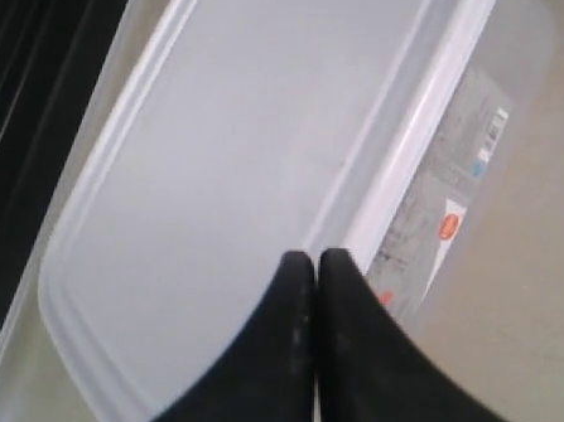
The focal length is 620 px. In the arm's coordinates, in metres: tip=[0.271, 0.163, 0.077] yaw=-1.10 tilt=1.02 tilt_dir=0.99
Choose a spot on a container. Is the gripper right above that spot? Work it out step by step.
Container: pixel (280, 117)
Spot straight below the gripper: (505, 351)
Offset right in the image ≈ -0.037 m
Offset up in the image ≈ 0.062 m
Image right, in the arm's axes = (cos(yaw), sin(yaw)) = (cos(-1.10), sin(-1.10)) = (0.454, -0.891)
Image up, in the arm's axes = (-sin(yaw), cos(yaw)) = (0.891, 0.454)
Move = offset right × image right + offset up × image up = -0.037 × (0.454, -0.891) + 0.062 × (0.891, 0.454) = (0.038, 0.061) m
Goal = tip + move = (0.271, 0.163) + (0.038, 0.061) = (0.309, 0.224) m
Length of the move = √(0.038² + 0.061²) = 0.072 m
Lined up (within 0.02 m)? 0.072 ≥ 0.02, so no
